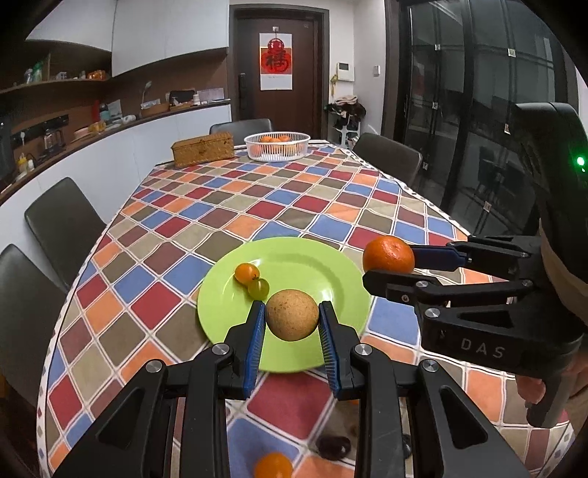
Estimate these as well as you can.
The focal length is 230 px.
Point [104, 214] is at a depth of 0.991 m.
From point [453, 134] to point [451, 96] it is 0.280 m.
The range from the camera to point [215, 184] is 0.616 m.
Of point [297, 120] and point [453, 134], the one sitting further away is point [297, 120].
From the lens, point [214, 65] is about 1.420 m away.
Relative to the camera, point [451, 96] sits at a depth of 0.967 m.
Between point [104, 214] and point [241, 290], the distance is 1.284 m.
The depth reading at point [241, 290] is 0.296 m.
